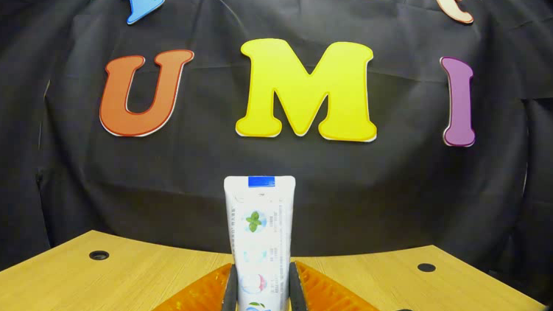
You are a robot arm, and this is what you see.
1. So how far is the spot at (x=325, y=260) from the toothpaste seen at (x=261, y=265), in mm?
472 mm
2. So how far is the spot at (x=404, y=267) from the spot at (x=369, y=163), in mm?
306 mm
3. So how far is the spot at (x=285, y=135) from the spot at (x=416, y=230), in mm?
475 mm
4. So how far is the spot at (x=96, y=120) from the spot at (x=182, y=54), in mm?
332 mm
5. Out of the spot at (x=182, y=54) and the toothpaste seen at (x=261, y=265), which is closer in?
the toothpaste seen at (x=261, y=265)
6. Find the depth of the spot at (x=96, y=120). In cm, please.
53.0 cm
